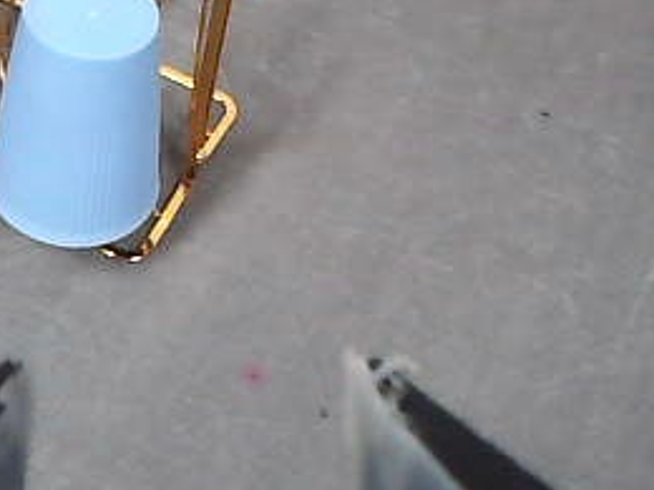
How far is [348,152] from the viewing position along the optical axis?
629 millimetres

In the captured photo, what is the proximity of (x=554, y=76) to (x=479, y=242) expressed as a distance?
14.3cm

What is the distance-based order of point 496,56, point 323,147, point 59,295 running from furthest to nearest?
point 496,56, point 323,147, point 59,295

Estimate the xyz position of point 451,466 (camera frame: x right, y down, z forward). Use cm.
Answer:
(1.1, 2.0, 10.6)

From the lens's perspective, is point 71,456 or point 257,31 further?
point 257,31

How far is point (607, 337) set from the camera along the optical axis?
597mm

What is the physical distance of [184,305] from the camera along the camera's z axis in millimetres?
550

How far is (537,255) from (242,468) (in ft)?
0.676

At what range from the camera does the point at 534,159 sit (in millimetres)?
657

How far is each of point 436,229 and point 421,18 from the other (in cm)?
16.0

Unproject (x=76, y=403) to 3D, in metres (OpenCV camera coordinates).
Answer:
(-0.113, 0.072, 0.508)

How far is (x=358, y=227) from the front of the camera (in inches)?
23.70

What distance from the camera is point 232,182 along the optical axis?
1.965 feet

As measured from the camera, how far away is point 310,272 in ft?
1.896

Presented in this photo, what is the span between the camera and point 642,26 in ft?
2.437

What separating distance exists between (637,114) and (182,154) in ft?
0.915

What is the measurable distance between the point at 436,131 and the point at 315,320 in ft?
0.496

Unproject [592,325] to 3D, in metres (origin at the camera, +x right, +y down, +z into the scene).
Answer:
(0.134, 0.040, 0.599)

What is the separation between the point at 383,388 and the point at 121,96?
13.66 inches

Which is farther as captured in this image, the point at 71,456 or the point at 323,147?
the point at 323,147

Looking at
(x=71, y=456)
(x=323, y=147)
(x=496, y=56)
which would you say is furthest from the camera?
(x=496, y=56)

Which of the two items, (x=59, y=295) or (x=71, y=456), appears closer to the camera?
(x=71, y=456)

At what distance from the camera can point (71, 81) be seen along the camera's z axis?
0.441m
